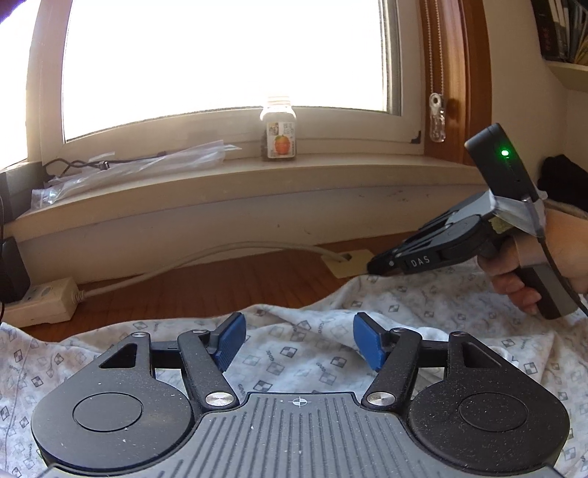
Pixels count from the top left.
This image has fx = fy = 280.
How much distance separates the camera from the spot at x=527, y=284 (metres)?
The range from the camera to the spot at x=527, y=284 is 0.175 m.
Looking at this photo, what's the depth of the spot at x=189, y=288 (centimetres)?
From the viewpoint of this photo, the spot at x=189, y=288 is 27.3 cm away.
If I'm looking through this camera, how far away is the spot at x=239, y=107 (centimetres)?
The z-distance from the camera to the spot at x=239, y=107 is 35.7 cm.
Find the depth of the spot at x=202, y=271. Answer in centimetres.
The camera is separated from the spot at x=202, y=271 by 30.5 cm.
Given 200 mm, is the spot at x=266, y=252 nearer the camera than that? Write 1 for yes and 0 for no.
0
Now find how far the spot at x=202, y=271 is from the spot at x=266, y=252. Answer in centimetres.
distance from the spot at x=266, y=252 to the spot at x=202, y=271 is roughly 8.6 cm
